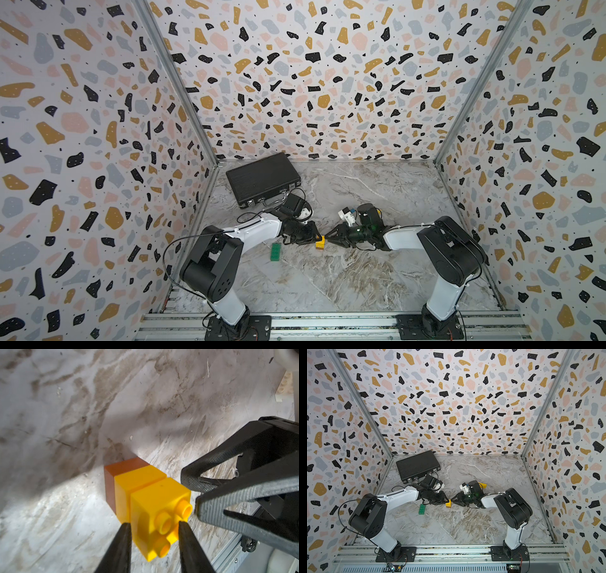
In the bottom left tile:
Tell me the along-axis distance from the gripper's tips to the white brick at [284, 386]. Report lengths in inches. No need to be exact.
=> 10 inches
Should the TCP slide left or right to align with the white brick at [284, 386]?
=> right
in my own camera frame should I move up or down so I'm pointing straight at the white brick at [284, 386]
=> up
